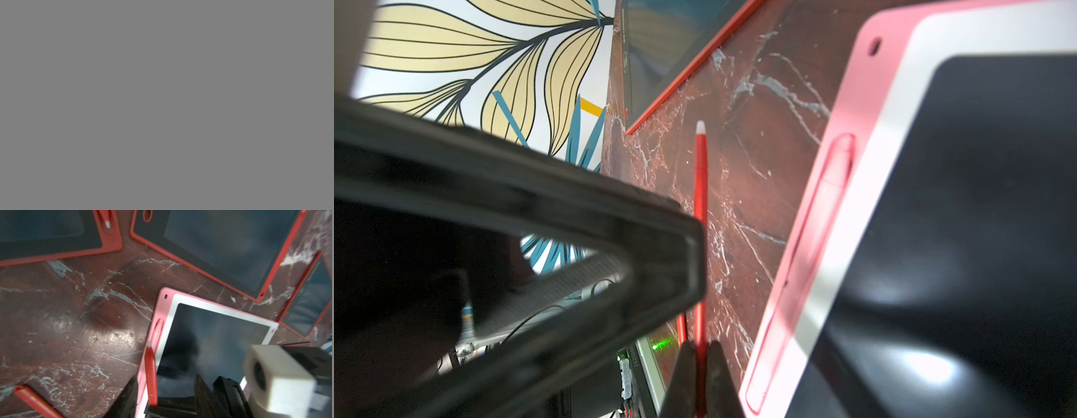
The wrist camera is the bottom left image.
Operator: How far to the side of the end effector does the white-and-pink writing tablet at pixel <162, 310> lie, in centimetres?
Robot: left 0.3 centimetres
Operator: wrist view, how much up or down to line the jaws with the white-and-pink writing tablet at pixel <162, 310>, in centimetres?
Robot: up 3.2 centimetres
